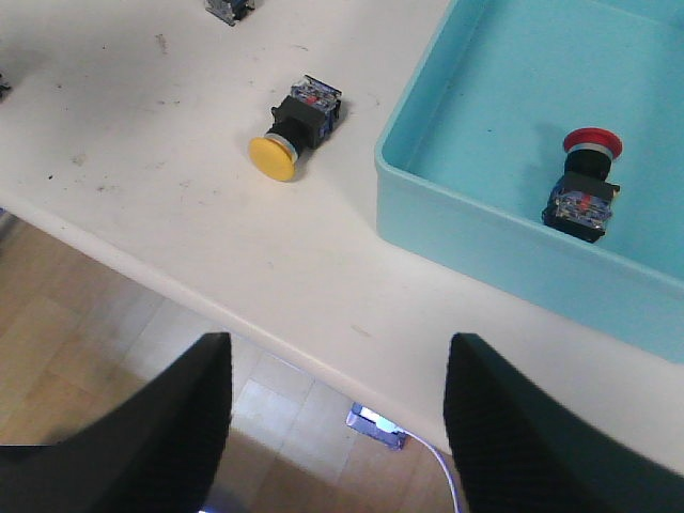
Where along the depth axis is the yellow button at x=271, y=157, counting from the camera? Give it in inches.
It's 14.6 in away.

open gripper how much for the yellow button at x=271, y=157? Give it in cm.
I'd say 3.8 cm.

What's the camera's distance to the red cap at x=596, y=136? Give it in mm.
Roughly 373 mm.

